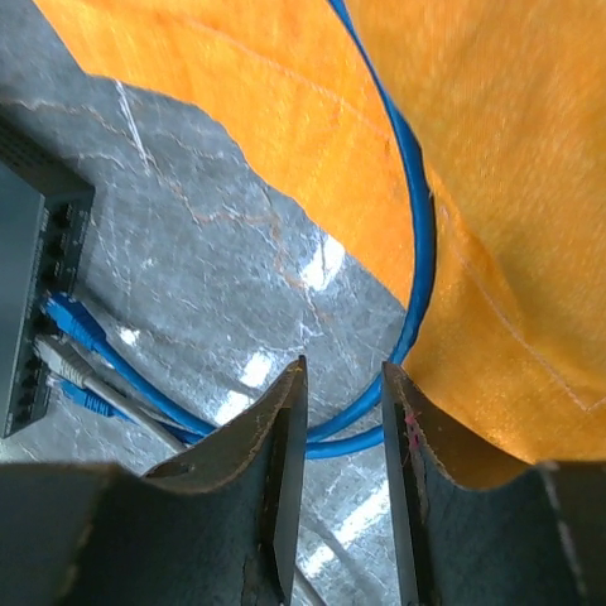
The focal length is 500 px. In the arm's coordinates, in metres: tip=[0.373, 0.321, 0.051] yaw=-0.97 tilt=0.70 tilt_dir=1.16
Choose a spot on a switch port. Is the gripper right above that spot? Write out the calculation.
Switch port: pixel (53, 269)
Going straight down, the gripper lands at: (385, 335)
Offset right in the image ~ -0.161 m
Offset up in the image ~ 0.012 m
Image right, in the arm's axes = (cos(yaw), sin(yaw)) = (cos(-0.97), sin(-0.97)) = (0.565, -0.825)
Image up, in the arm's axes = (-sin(yaw), cos(yaw)) = (0.825, 0.565)
Move = offset right * image right + offset up * image up = -0.161 * (0.565, -0.825) + 0.012 * (0.825, 0.565) = (-0.081, 0.140) m
New position = tip + move = (0.373, 0.321) + (-0.081, 0.140) = (0.292, 0.461) m
Distance to move = sqrt((-0.081)**2 + 0.140**2) = 0.162 m
Lined up (within 0.02 m)? 0.162 >= 0.02, so no
